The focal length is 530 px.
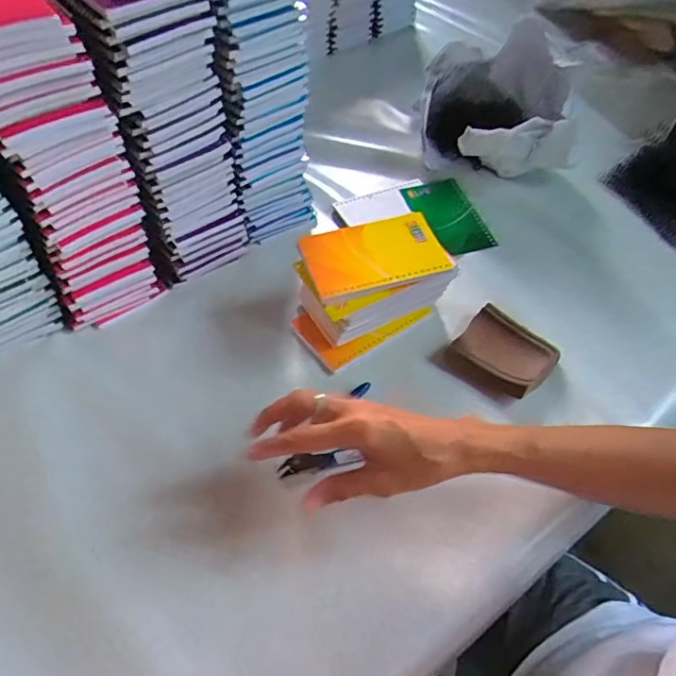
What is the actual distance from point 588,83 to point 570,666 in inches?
35.39

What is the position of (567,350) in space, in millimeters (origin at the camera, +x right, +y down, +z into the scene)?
(231, 13, 538)

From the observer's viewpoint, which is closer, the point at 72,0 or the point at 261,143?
the point at 72,0

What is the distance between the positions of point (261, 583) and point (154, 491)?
0.120 metres

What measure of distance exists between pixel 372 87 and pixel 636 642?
101.4 cm

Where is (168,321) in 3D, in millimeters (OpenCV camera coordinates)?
(-177, -17, 558)

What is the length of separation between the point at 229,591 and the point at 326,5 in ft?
2.952

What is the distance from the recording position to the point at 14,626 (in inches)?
15.11

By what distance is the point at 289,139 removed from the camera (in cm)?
58.9

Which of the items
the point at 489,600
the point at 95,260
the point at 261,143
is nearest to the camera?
the point at 489,600

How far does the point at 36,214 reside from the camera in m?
0.445

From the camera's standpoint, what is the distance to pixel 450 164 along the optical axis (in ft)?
2.460

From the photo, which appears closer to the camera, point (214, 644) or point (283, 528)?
point (214, 644)

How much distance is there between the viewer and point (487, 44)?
104.6cm

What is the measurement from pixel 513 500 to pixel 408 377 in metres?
0.149

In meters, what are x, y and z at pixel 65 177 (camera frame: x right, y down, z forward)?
(-0.225, -0.133, 0.442)

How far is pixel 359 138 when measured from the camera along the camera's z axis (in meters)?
0.786

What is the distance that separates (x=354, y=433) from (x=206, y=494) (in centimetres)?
16.0

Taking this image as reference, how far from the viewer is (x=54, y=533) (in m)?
0.423

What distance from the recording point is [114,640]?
0.379 m

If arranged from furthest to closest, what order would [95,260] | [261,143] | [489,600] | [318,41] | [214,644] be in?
[318,41], [261,143], [95,260], [489,600], [214,644]

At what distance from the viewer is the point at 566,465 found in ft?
1.285

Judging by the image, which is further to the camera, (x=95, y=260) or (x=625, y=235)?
(x=625, y=235)
